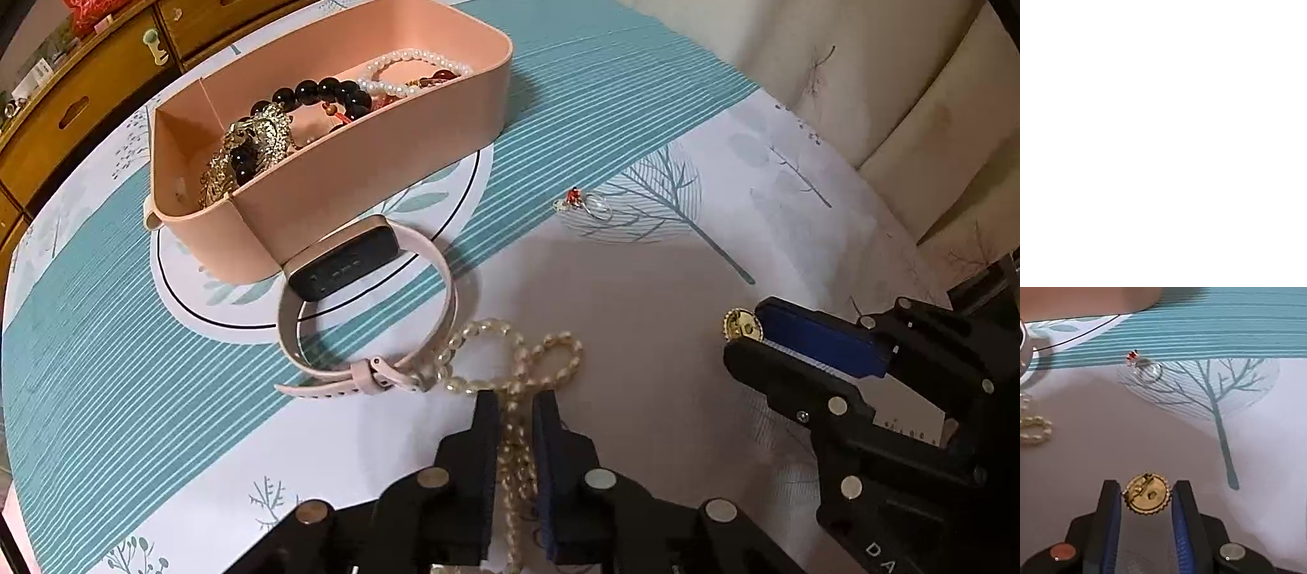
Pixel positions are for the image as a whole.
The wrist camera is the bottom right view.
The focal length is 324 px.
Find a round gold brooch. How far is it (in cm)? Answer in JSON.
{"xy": [1147, 498], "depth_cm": 12.5}
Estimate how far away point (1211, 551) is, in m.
0.079
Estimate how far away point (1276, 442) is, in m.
0.154
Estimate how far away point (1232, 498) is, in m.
0.138
